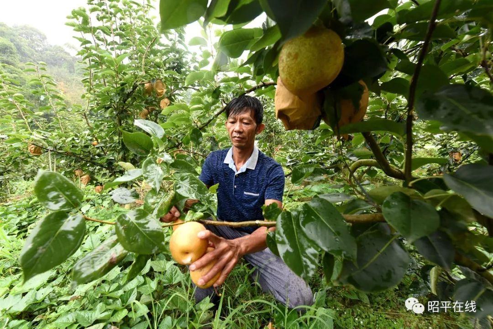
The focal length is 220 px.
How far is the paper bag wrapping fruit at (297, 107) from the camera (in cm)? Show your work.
Edge pixels: (278, 77), (312, 128)
True size ≈ 10.7 cm
Size in the image = sqrt((312 - 278)^2 + (128 - 77)^2) = 61 px
Distance = focal length * true size / size in the image = 220 * 10.7 / 61 = 38.6 cm
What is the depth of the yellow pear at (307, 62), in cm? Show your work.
Edge pixels: (312, 27), (312, 94)
True size ≈ 8.5 cm
Size in the image = 94 - 27 = 67 px
Distance = focal length * true size / size in the image = 220 * 8.5 / 67 = 27.9 cm
